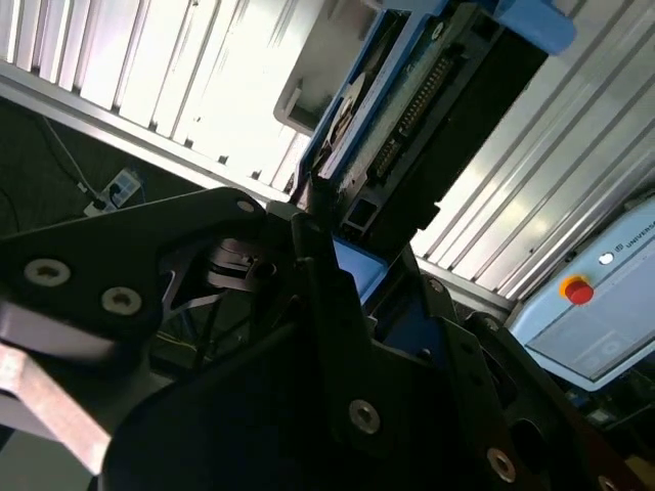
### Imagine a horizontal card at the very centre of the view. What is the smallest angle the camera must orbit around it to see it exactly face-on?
32°

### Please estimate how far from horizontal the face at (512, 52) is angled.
9°

